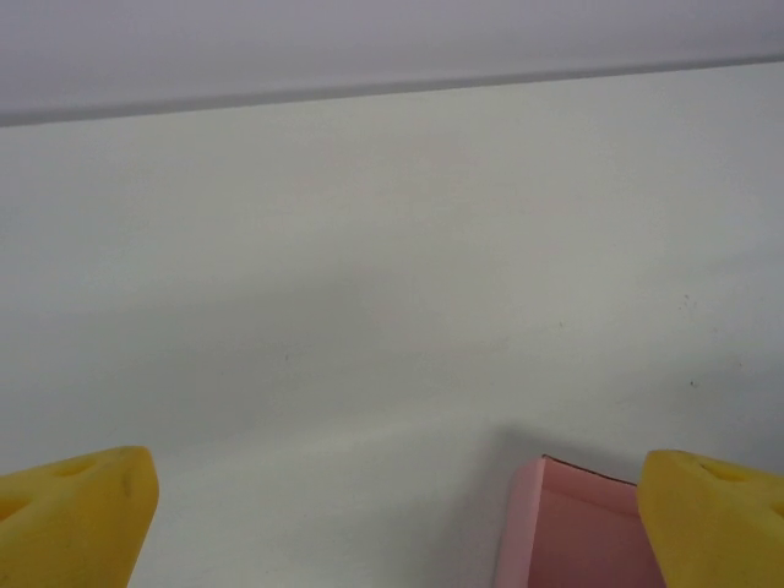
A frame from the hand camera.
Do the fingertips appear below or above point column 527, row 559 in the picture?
The fingertips appear above point column 527, row 559 in the picture.
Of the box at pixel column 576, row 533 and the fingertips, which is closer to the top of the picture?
The fingertips are nearer the top of the picture than the box at pixel column 576, row 533.
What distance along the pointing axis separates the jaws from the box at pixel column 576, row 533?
12cm from the fingertips.
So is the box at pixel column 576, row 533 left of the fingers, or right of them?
It's right for the box at pixel column 576, row 533.
